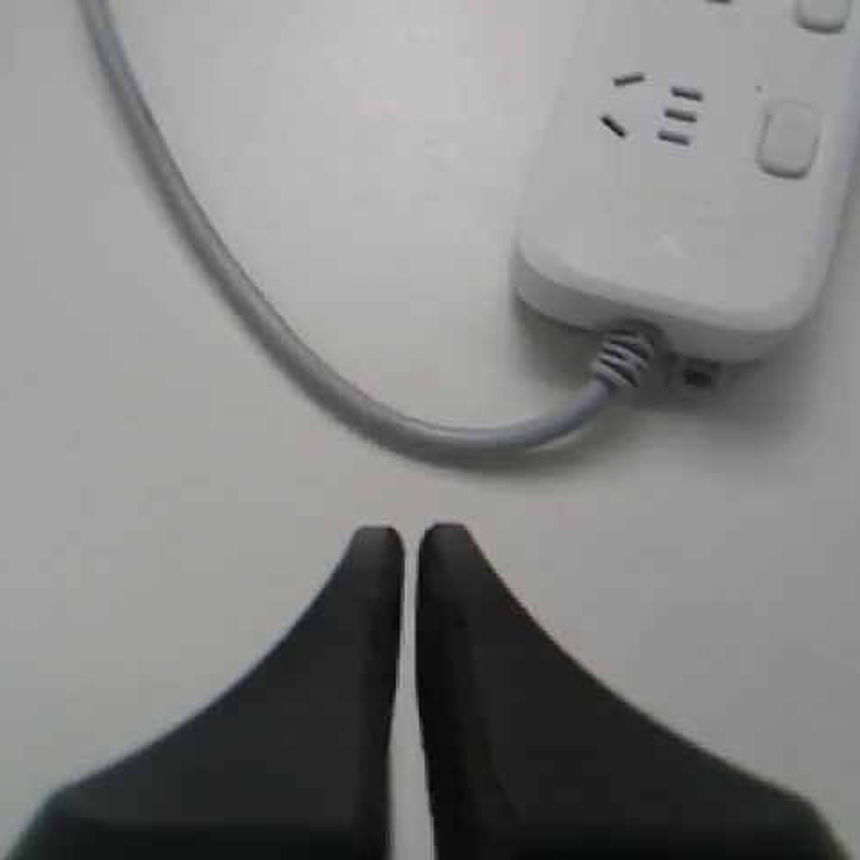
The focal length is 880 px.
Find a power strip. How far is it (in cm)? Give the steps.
Position in the image: (687, 192)
Opposite edges: (552, 123), (844, 194)
Apparent span = √((844 - 552)² + (194 - 123)²) = 301 px
Actual span ≈ 7.0 cm
Depth = focal length × actual span / apparent span = 880 × 7.0 / 301 = 20.5 cm
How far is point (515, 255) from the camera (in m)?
0.213
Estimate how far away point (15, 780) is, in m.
0.206
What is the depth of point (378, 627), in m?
0.089
